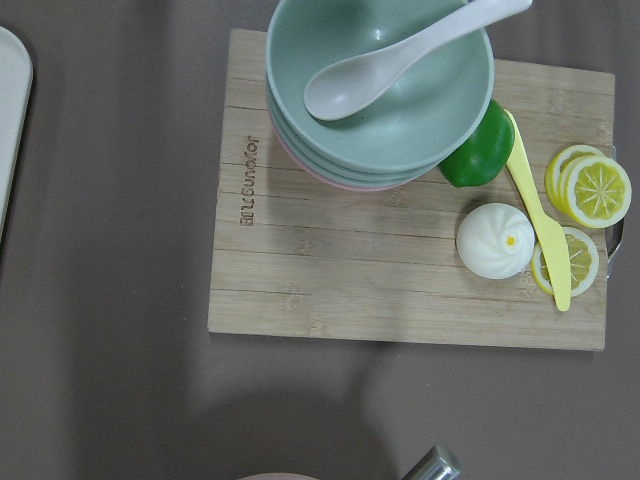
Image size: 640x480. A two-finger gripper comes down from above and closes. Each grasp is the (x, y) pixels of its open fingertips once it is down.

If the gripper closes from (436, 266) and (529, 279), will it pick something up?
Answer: No

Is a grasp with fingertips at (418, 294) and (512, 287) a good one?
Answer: No

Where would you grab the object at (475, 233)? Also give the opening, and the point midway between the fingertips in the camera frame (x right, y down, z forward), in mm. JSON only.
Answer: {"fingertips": [[486, 192], [491, 290]], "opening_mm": 79, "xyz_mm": [135, 2, 372]}

